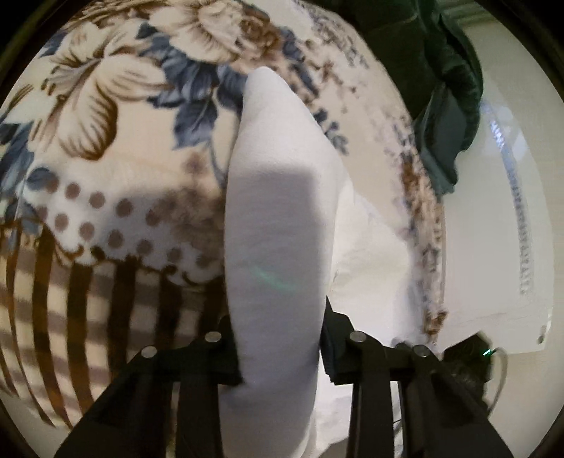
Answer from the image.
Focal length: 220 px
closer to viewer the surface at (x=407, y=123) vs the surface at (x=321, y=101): surface at (x=321, y=101)
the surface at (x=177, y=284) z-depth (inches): 5.1
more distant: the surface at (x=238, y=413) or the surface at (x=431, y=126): surface at (x=431, y=126)
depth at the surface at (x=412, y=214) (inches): 14.8
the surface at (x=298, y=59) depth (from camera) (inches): 8.8
